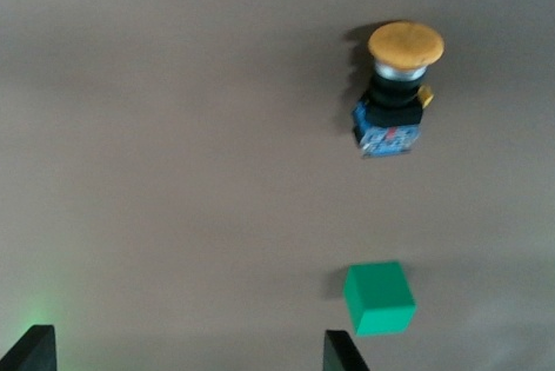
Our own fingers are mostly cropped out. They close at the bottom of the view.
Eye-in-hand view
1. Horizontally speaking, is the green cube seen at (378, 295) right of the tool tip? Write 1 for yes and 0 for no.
1
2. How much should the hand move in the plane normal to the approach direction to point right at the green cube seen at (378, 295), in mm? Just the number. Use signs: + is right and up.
156, -64
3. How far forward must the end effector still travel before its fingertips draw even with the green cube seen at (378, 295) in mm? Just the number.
250
